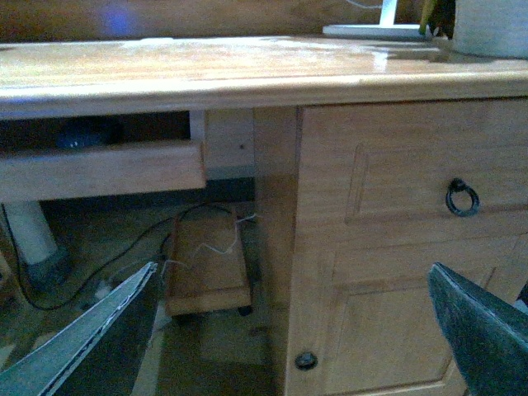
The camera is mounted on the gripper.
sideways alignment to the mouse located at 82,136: left by 18 cm
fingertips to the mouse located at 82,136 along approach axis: 23 cm
